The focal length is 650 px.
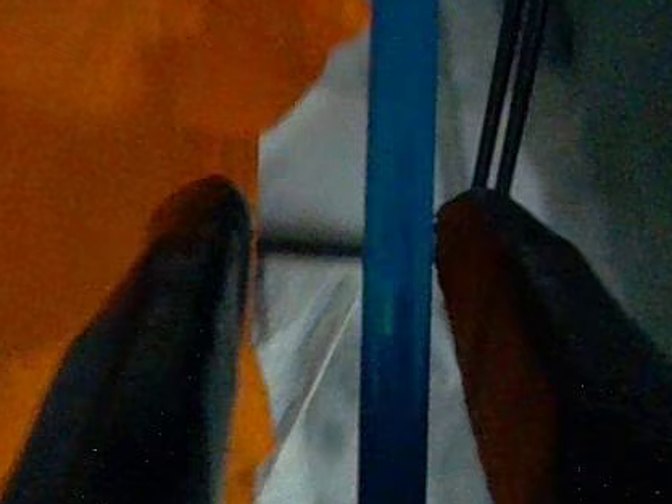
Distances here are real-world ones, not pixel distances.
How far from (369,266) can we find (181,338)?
3.3 cm

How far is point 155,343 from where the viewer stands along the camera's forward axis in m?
0.064

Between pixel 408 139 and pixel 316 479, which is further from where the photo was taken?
pixel 316 479

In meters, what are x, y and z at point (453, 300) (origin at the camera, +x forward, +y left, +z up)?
(0.099, -0.017, -0.007)

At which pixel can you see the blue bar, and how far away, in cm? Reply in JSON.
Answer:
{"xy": [400, 60], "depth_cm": 8.9}

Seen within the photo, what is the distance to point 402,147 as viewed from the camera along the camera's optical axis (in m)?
0.090

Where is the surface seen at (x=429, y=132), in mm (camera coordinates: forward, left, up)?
(91, -13, 17)

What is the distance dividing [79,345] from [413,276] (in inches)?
1.71

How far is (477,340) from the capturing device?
8.9 centimetres

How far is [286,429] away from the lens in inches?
29.22

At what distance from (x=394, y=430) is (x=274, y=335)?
0.671m

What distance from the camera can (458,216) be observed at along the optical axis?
99 millimetres

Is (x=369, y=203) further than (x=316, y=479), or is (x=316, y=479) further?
(x=316, y=479)

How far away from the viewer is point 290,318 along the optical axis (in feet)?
2.505

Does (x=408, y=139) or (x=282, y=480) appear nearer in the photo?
(x=408, y=139)

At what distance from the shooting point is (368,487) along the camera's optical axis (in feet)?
0.291

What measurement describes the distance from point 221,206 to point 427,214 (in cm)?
2.9

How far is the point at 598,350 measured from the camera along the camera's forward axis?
66 millimetres
